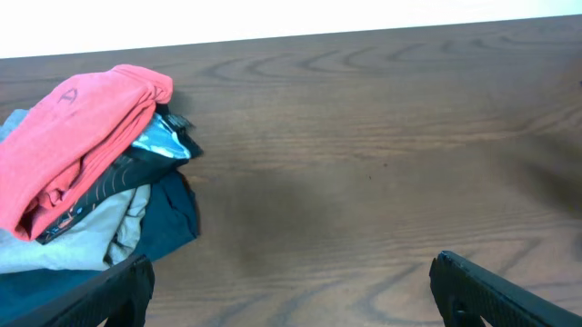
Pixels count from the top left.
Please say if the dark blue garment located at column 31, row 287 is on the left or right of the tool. Left, I think.
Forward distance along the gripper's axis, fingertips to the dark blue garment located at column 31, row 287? 0.17 m.
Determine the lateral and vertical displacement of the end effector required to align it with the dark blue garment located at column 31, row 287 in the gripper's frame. Shift 0.30 m left and 0.20 m down.
